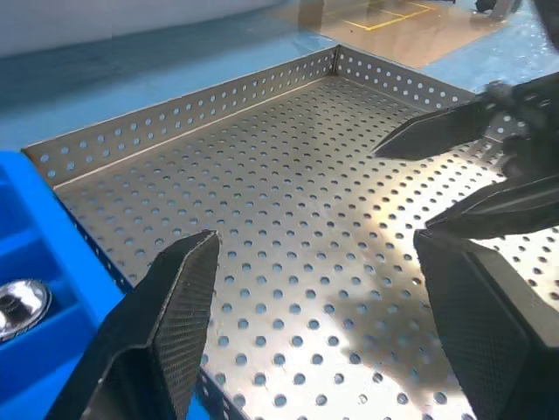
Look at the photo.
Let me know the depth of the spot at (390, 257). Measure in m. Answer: The depth is 0.250 m.
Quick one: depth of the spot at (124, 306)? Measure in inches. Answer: That's 2.6 in.
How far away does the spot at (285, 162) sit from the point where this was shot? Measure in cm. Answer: Looks like 32.6 cm.
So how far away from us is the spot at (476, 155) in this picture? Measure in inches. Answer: Depth: 14.2 in.
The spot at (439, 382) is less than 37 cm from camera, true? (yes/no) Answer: yes
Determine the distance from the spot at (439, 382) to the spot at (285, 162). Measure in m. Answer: Roughly 0.214 m.
